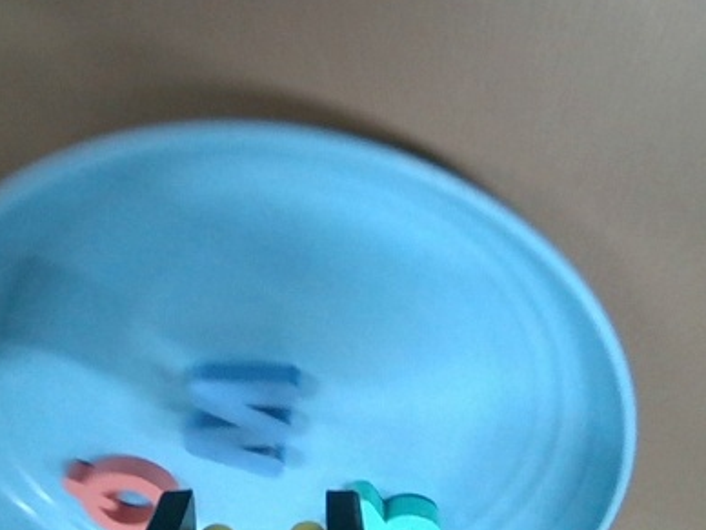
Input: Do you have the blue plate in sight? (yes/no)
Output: Yes
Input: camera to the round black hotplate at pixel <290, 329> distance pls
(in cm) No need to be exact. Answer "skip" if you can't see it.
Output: skip
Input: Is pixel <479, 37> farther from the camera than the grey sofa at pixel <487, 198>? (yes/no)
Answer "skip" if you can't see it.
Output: skip
